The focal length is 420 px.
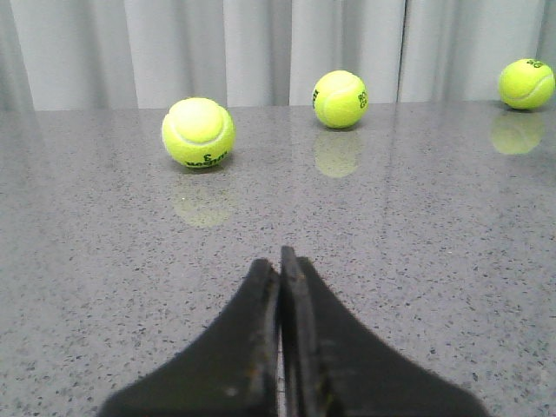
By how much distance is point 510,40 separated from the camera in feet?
2.029

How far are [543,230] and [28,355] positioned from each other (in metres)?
0.317

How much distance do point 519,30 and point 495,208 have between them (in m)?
0.413

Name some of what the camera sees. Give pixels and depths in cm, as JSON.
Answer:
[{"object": "speckled grey table", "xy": [433, 260], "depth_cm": 26.5}, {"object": "curtain", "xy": [339, 39], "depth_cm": 61.6}]

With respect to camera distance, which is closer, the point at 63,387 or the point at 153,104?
the point at 63,387

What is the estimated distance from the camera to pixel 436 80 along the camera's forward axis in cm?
64.4

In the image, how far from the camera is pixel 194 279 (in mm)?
253

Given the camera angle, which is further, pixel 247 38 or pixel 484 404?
pixel 247 38

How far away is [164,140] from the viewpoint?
39.6 cm

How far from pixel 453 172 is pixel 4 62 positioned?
623 mm

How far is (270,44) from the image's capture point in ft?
2.034

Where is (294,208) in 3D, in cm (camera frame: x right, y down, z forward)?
(1.3, 1.5, 33.4)

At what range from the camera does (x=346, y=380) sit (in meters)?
0.063

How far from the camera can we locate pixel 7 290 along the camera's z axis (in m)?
0.249

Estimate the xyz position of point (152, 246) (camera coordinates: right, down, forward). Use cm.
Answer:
(-8.5, 3.9, 28.9)

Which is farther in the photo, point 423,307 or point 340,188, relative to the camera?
point 340,188

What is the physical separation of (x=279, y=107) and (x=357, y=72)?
13.0 cm

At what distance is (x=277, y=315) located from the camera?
0.340 ft
